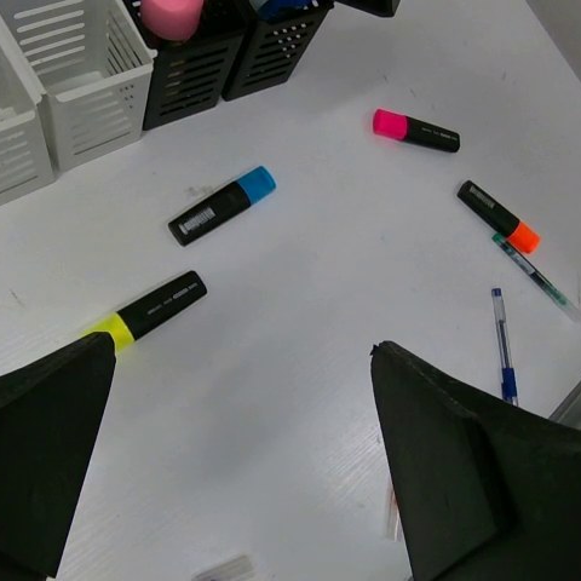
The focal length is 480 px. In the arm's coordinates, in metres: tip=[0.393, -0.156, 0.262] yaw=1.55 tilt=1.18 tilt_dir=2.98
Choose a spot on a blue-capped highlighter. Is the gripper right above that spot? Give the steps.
Blue-capped highlighter: pixel (249, 188)
Going straight down, the gripper lands at: (156, 396)
Offset right in the image ≈ 0.069 m
Offset up in the image ≈ 0.182 m
Image right, in the arm's axes = (cos(yaw), sin(yaw)) = (cos(1.55), sin(1.55)) = (0.021, 1.000)
Image up, in the arm's axes = (-sin(yaw), cos(yaw)) = (-1.000, 0.021)
Move = offset right × image right + offset up × image up = 0.069 × (0.021, 1.000) + 0.182 × (-1.000, 0.021) = (-0.181, 0.073) m
Target = tip + move = (0.393, -0.156) + (-0.181, 0.073) = (0.212, -0.083) m
Distance to move = √((-0.181)² + 0.073²) = 0.195 m
Lined up (within 0.02 m)? 0.195 ≥ 0.02, so no
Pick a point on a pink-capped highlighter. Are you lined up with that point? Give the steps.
Pink-capped highlighter: pixel (395, 126)
Going straight down, the gripper lands at: (156, 396)
Offset right in the image ≈ 0.225 m
Offset up in the image ≈ 0.280 m
Image right, in the arm's axes = (cos(yaw), sin(yaw)) = (cos(1.55), sin(1.55)) = (0.021, 1.000)
Image up, in the arm's axes = (-sin(yaw), cos(yaw)) = (-1.000, 0.021)
Move = offset right × image right + offset up × image up = 0.225 × (0.021, 1.000) + 0.280 × (-1.000, 0.021) = (-0.275, 0.231) m
Target = tip + move = (0.393, -0.156) + (-0.275, 0.231) = (0.118, 0.075) m
Distance to move = √((-0.275)² + 0.231²) = 0.359 m
Lined up (within 0.02 m)? 0.359 ≥ 0.02, so no
